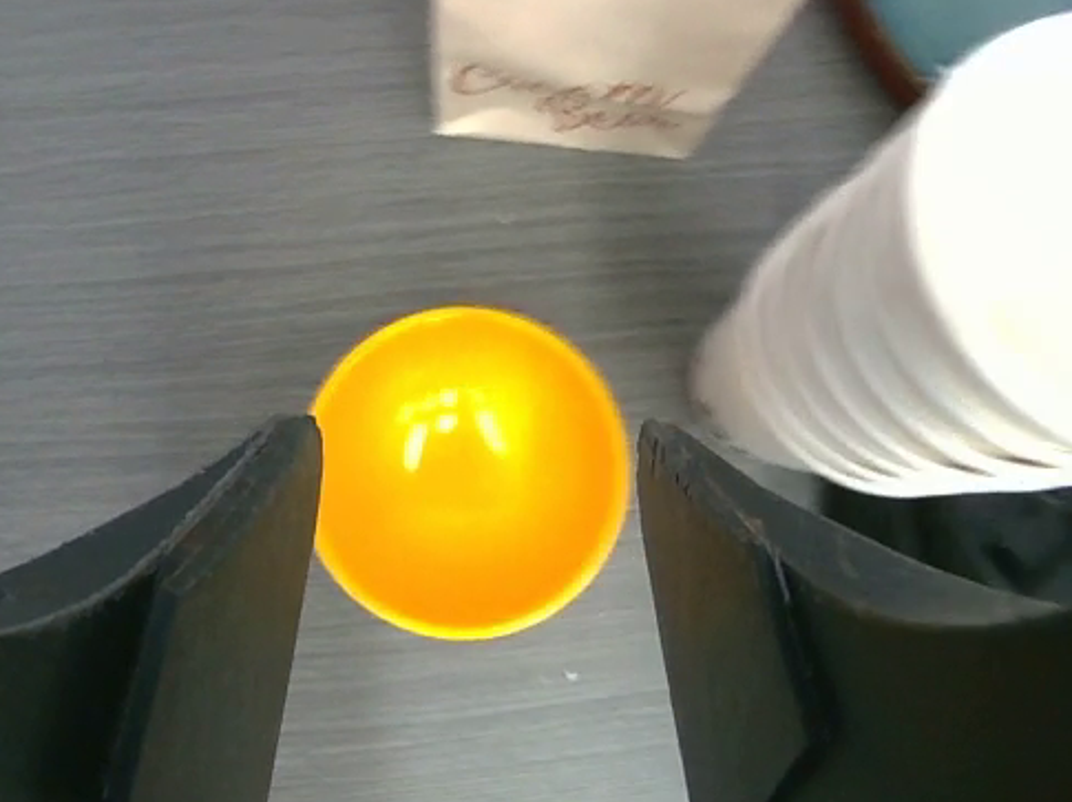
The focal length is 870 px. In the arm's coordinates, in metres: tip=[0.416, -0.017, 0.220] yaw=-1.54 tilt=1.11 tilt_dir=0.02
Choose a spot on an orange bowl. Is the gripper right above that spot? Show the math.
Orange bowl: at (471, 473)
Spot straight below the gripper: (468, 483)
Offset right in the image ≈ 0.001 m
Offset up in the image ≈ 0.003 m
Image right, in the arm's axes = (cos(yaw), sin(yaw)) = (cos(-1.54), sin(-1.54)) = (0.031, -1.000)
Image up, in the arm's axes = (-sin(yaw), cos(yaw)) = (1.000, 0.031)
Move = offset right × image right + offset up × image up = 0.001 × (0.031, -1.000) + 0.003 × (1.000, 0.031) = (0.003, -0.001) m
New position = tip + move = (0.416, -0.017) + (0.003, -0.001) = (0.419, -0.018) m
Length of the move = √(0.003² + (-0.001)²) = 0.003 m
Lined up (within 0.02 m)? 0.003 < 0.02, so yes
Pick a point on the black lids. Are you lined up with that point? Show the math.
Black lids: at (1024, 540)
Spot straight below the gripper: (468, 483)
Offset right in the image ≈ 0.186 m
Offset up in the image ≈ -0.022 m
Image right, in the arm's axes = (cos(yaw), sin(yaw)) = (cos(-1.54), sin(-1.54)) = (0.031, -1.000)
Image up, in the arm's axes = (-sin(yaw), cos(yaw)) = (1.000, 0.031)
Move = offset right × image right + offset up × image up = 0.186 × (0.031, -1.000) + (-0.022) × (1.000, 0.031) = (-0.016, -0.187) m
New position = tip + move = (0.416, -0.017) + (-0.016, -0.187) = (0.400, -0.204) m
Length of the move = √((-0.016)² + (-0.187)²) = 0.188 m
Lined up (within 0.02 m)? 0.188 ≥ 0.02, so no
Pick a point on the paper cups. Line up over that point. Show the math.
Paper cups: at (980, 275)
Spot straight below the gripper: (468, 483)
Offset right in the image ≈ 0.091 m
Offset up in the image ≈ 0.027 m
Image right, in the arm's axes = (cos(yaw), sin(yaw)) = (cos(-1.54), sin(-1.54)) = (0.031, -1.000)
Image up, in the arm's axes = (-sin(yaw), cos(yaw)) = (1.000, 0.031)
Move = offset right × image right + offset up × image up = 0.091 × (0.031, -1.000) + 0.027 × (1.000, 0.031) = (0.030, -0.090) m
New position = tip + move = (0.416, -0.017) + (0.030, -0.090) = (0.446, -0.107) m
Length of the move = √(0.030² + (-0.090)²) = 0.095 m
Already lined up (within 0.02 m)? 0.095 ≥ 0.02, so no
